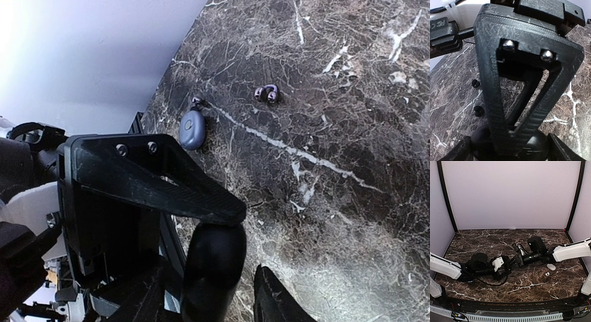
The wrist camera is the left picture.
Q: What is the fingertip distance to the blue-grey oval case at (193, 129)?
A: 10.2 inches.
